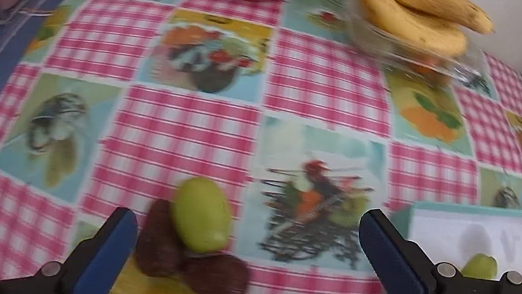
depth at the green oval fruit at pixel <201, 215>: 16.1 centimeters
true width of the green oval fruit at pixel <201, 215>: 3.7 centimeters
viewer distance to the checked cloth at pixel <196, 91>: 23.7 centimeters
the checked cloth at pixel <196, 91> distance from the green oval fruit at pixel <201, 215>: 11.5 centimeters
